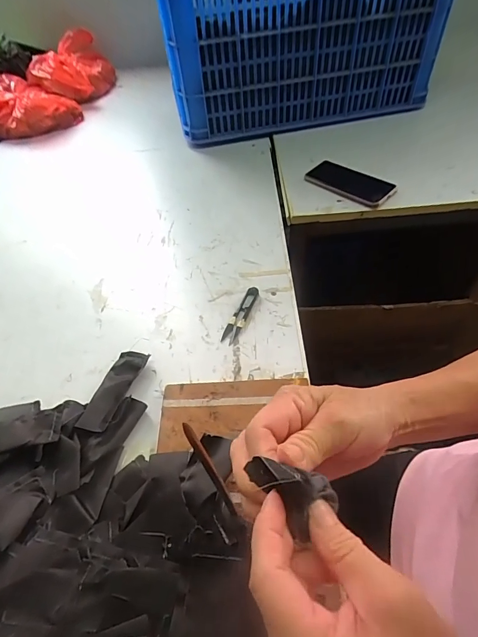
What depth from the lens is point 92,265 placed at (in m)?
0.638

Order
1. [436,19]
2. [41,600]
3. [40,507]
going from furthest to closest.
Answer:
1. [436,19]
2. [40,507]
3. [41,600]

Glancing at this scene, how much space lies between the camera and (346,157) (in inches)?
37.23

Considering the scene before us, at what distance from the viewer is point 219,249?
64.9cm

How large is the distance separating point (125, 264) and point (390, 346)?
2.328 feet

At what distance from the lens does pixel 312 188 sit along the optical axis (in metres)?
0.719

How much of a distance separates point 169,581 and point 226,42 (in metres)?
0.803

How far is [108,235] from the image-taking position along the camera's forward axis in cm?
67.2

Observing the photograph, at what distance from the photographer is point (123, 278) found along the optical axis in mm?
620

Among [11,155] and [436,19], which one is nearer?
[436,19]

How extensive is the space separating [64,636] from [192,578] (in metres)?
0.101

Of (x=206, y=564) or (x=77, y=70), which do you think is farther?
(x=77, y=70)

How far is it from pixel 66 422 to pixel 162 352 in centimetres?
14.4

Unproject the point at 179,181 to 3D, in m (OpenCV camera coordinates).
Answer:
(-0.129, -0.295, 0.815)

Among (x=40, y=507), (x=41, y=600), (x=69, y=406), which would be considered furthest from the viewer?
(x=69, y=406)

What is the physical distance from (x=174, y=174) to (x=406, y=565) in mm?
789

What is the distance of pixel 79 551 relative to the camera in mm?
332

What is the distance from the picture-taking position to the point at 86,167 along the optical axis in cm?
86.1

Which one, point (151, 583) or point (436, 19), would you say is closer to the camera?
point (151, 583)

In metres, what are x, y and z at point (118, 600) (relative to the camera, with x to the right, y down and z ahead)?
(-0.097, 0.228, 0.307)

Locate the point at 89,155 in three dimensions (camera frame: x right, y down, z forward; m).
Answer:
(-0.352, -0.385, 0.895)

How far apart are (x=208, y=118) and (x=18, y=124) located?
493 mm

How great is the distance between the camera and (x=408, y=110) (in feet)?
2.841
